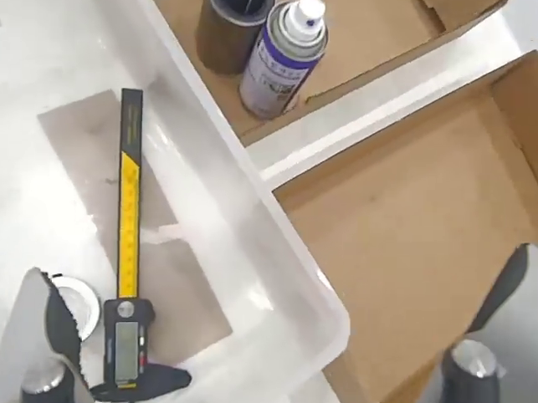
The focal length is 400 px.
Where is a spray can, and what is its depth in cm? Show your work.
Location: (290, 46)
Edges: (256, 42), (312, 70)
Size in pixels = √((312 - 256)² + (70 - 42)²) = 63 px
Physical size ≈ 4.1 cm
Depth = focal length · physical size / size in pixels = 400 · 4.1 / 63 = 26.0 cm
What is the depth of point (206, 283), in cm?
31.7
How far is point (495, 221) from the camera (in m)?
0.401
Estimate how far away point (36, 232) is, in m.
0.287
